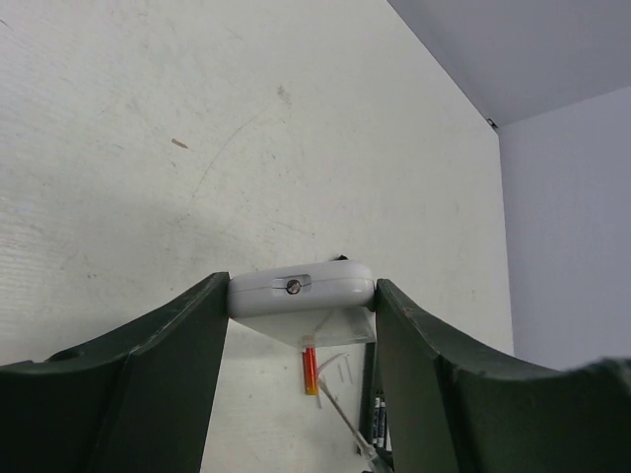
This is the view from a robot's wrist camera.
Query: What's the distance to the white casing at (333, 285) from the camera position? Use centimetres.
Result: Estimated at 13 cm.
